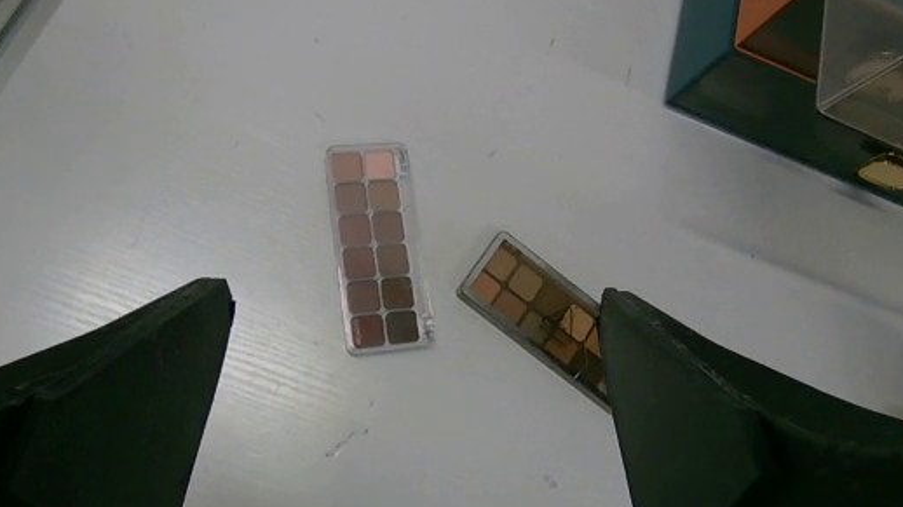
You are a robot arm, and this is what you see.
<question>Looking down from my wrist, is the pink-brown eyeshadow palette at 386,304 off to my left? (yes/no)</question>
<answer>Yes.</answer>
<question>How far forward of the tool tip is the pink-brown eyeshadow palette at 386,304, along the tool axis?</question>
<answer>0.142 m.</answer>
